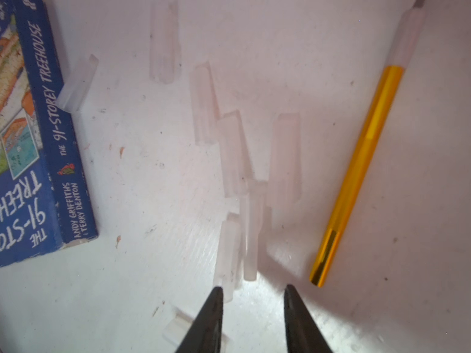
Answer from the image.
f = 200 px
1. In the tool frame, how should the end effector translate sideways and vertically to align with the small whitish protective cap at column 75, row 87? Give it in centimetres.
It's 14.9cm to the left and 7.8cm up in the gripper's frame.
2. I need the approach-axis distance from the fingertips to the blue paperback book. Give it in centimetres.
6.3cm along the approach axis.
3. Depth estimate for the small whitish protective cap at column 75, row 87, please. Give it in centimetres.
Roughly 16.7cm from the viewpoint.
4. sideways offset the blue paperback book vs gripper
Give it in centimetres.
That's 16.8cm to the left.
